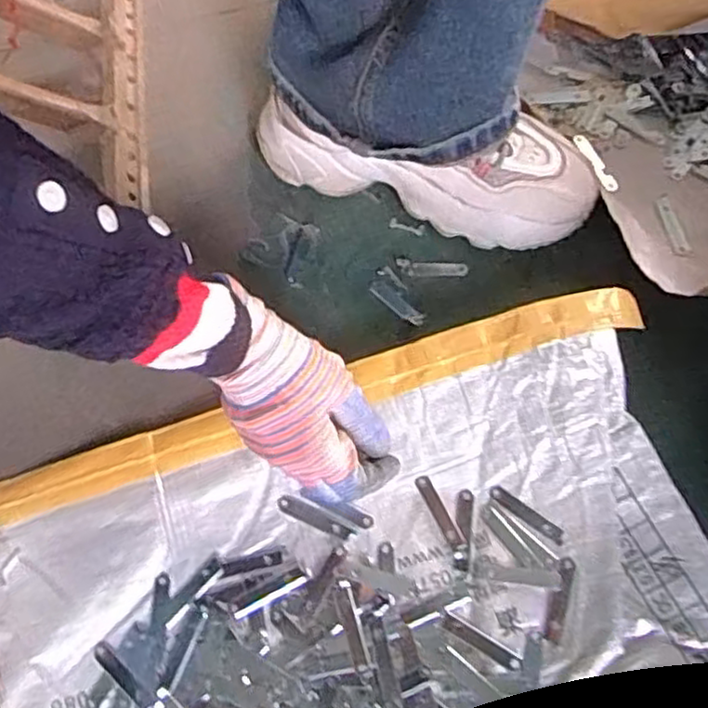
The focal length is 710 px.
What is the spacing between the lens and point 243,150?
0.58 meters

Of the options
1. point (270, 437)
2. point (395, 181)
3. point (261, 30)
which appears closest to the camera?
point (270, 437)

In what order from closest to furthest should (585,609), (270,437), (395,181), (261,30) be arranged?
(270,437) < (585,609) < (395,181) < (261,30)

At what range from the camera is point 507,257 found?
525 millimetres

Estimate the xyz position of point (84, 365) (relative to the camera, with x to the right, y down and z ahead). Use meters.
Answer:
(-0.189, 0.008, 0.495)

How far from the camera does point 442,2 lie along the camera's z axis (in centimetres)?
36.7

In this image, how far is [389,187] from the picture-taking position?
1.816 ft

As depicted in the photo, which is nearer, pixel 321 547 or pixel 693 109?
pixel 321 547

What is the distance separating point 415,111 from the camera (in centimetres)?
43.0

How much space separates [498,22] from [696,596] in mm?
348

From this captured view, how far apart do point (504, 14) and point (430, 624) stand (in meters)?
0.35

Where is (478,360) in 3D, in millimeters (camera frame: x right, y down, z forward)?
(82, 5, 465)

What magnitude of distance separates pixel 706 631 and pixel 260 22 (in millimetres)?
604

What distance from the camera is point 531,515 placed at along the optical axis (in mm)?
448

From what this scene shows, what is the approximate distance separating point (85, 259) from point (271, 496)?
22.4 cm

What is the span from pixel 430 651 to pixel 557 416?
0.17 meters

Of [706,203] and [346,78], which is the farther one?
[706,203]

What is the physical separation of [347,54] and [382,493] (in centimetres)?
27.9

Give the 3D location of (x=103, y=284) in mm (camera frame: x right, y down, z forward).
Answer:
(-105, -29, 295)

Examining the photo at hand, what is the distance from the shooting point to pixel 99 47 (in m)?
0.60

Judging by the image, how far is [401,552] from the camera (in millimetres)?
445

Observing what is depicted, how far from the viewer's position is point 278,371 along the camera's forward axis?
1.240 feet

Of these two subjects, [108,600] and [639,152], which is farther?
[639,152]
